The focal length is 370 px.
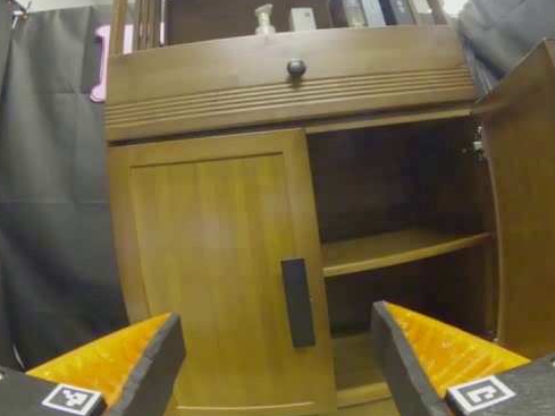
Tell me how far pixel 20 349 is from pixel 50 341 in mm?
122

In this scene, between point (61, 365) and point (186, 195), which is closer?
point (61, 365)

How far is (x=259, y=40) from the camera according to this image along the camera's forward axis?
0.439m

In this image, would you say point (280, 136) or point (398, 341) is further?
point (280, 136)

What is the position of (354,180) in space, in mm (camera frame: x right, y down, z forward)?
(176, -67, 816)

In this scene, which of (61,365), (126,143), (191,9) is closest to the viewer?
(61,365)

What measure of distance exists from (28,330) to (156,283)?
2.896ft

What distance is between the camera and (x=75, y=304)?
3.226 feet

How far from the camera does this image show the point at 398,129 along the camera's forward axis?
509mm

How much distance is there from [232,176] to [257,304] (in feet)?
0.637

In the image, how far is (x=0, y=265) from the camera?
2.943 ft

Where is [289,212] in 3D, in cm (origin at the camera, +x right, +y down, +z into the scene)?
(1.6, 0.7, 46.1)

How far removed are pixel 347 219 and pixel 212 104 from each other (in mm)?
489

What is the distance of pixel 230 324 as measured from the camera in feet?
1.529

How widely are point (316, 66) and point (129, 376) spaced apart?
45.4cm

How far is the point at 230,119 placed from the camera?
436mm

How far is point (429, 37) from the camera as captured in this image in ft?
1.534

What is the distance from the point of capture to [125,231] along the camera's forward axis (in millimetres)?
416

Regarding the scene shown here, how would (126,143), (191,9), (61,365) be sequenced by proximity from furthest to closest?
(191,9), (126,143), (61,365)

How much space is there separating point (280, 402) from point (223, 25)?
0.943 metres

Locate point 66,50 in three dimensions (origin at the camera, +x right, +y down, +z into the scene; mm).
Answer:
(-704, -550, 945)

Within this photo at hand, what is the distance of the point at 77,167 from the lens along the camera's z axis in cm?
98.9

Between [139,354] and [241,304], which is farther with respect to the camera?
[241,304]
